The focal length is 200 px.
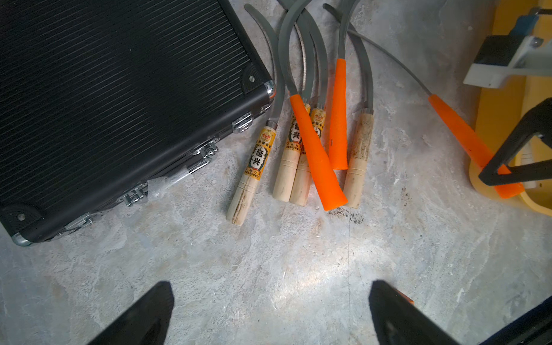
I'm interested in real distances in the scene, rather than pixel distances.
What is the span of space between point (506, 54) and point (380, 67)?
0.133m

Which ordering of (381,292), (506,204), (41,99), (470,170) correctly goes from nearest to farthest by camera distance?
(381,292) < (41,99) < (470,170) < (506,204)

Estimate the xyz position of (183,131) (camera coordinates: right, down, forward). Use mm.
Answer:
(-97, -40, 208)

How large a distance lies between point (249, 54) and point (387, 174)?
0.826ft

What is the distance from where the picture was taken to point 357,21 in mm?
310

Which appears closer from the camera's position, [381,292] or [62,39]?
[381,292]

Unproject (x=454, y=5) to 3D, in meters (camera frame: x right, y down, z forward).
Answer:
(0.289, -0.254, 0.338)

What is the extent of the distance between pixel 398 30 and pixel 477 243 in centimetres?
34.5

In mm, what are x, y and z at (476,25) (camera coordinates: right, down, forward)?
(331, -227, 345)

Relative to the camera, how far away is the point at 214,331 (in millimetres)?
268

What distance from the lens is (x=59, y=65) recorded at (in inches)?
7.47

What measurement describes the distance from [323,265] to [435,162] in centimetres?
23.4

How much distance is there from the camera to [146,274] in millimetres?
255

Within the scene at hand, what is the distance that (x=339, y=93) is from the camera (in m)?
0.286

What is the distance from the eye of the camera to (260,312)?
27.9 centimetres

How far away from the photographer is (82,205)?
7.55 inches

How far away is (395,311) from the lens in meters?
0.077

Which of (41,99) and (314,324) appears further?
(314,324)

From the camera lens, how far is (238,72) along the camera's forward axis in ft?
0.713

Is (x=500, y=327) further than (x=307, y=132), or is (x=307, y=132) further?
(x=500, y=327)

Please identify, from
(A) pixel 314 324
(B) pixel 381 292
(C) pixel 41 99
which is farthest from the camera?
(A) pixel 314 324

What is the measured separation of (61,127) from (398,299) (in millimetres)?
293

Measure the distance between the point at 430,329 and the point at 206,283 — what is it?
0.265m
